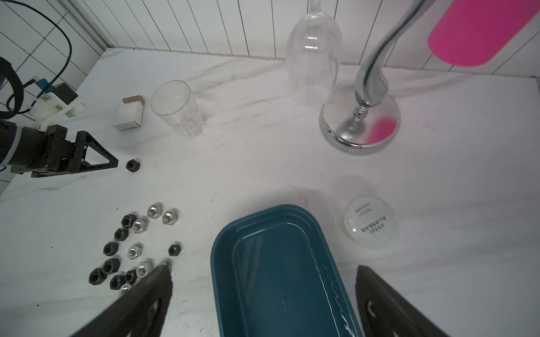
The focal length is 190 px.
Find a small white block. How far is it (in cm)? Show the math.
Pixel: (128, 116)
Edges: (116, 110), (142, 115)
Span in pixels = sqrt((142 - 116)^2 + (115 - 110)^2) = 26 px
Physical span: about 6.9 cm
Depth = focal length * physical span / span in pixels = 190 * 6.9 / 26 = 50.4 cm
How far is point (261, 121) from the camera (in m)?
0.426
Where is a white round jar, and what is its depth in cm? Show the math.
Pixel: (369, 224)
Edges: (357, 243), (384, 201)
Span in pixels = sqrt((384 - 357)^2 + (243 - 201)^2) = 50 px
Physical span: about 7.1 cm
Depth = focal length * physical span / span in pixels = 190 * 7.1 / 50 = 27.0 cm
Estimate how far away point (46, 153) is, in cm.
26.6
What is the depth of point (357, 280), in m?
0.095
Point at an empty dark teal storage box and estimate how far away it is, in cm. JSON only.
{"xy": [277, 277], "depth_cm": 30.4}
